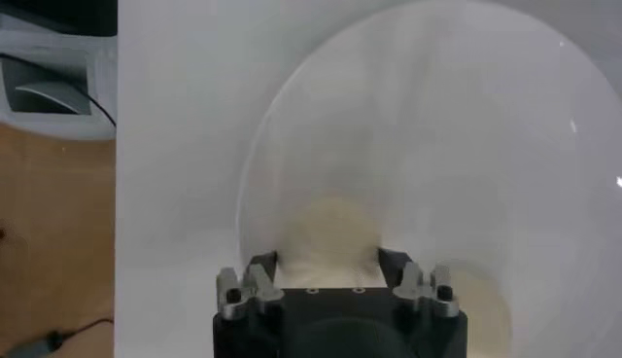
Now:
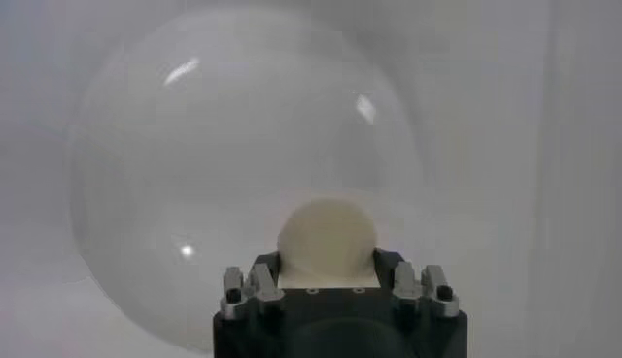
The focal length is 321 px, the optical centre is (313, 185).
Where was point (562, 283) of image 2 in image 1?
out of view
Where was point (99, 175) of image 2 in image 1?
[269, 201]
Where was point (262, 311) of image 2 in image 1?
on the gripper
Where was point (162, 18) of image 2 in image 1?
[346, 25]
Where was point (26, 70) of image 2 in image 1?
[203, 80]
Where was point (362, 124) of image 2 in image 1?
[562, 155]
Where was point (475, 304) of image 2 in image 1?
out of view
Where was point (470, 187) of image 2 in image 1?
out of view
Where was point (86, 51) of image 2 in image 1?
[264, 60]
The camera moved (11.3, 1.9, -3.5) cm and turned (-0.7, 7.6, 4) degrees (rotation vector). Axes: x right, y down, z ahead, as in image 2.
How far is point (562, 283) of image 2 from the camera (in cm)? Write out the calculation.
Same point in image 1: out of view, so can't triangulate
Estimated depth ≈ 36.8 cm
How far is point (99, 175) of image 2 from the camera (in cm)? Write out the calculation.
Same point in image 1: (269, 201)
Lens distortion: small
Without the rotation = (269, 201) rotated by (0.7, -7.6, -4) degrees = (226, 202)
Shift in x = 226 - 99 = 127 px
Pixels from centre = 226 - 313 = -87 px
Depth = (focal length * move right - pixels from centre * move ahead) / shift = (321 * 11.3 - (-87) * (-3.5)) / 127 = (3627.3 - 304.5) / 127 = 3322.8 / 127 = 26.2 cm
